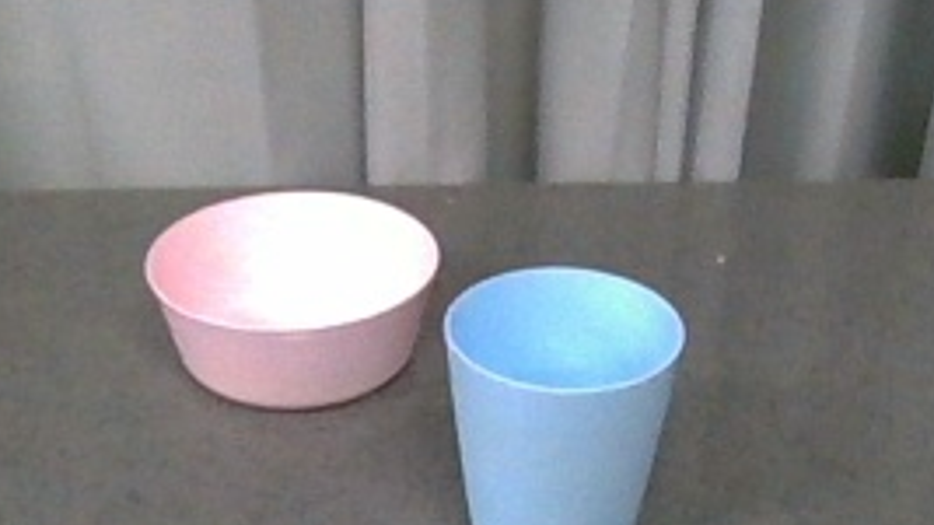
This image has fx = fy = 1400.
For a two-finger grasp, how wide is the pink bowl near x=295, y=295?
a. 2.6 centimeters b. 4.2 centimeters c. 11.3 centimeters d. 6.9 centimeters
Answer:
c
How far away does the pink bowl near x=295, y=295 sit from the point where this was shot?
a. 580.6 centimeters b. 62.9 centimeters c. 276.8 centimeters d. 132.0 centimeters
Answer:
b
